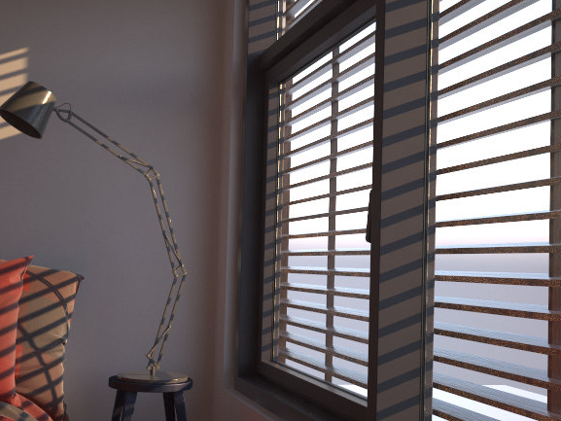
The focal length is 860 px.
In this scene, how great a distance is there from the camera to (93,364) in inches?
146

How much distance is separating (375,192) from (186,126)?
5.76 feet

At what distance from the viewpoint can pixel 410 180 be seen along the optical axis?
229cm

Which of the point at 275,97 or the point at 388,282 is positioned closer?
the point at 388,282

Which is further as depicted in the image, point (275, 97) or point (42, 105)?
point (275, 97)

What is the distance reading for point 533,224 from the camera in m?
1.82

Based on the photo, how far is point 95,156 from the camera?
3.76 m

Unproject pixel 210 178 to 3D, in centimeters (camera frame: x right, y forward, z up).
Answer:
(-32, 390, 15)

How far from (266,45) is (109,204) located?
0.98 meters

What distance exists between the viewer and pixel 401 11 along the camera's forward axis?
2.31 m

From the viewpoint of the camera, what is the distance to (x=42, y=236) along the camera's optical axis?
367 centimetres

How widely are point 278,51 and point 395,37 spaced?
4.03 ft

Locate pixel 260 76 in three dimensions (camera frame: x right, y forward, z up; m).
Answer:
(-0.09, 3.74, 0.58)

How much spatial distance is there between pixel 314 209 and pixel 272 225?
51 centimetres

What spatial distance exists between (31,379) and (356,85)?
62.1 inches

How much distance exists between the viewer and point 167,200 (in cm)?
384

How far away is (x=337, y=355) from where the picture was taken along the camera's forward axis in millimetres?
2862

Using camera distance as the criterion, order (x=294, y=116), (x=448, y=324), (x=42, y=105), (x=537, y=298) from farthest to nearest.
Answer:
(x=294, y=116) > (x=42, y=105) > (x=448, y=324) > (x=537, y=298)

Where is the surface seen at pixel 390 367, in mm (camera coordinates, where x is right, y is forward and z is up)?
(282, 2247, -405)

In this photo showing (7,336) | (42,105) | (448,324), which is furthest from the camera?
(42,105)

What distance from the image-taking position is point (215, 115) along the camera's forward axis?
3.93 meters

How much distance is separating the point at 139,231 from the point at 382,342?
181cm

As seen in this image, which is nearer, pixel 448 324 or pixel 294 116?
pixel 448 324
